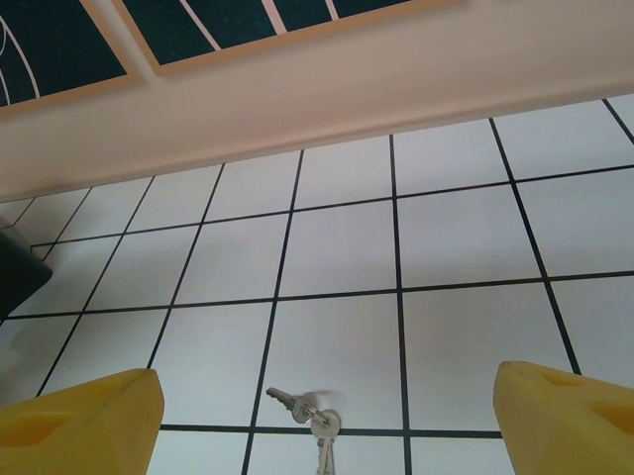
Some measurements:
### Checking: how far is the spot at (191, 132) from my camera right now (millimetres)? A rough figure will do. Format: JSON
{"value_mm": 489}

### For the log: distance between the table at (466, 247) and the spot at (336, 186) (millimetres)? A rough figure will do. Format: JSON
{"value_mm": 143}

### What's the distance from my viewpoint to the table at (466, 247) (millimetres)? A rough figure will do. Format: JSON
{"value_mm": 303}

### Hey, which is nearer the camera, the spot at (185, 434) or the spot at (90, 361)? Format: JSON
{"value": "spot at (185, 434)"}

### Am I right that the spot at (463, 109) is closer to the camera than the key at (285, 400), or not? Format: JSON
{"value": false}

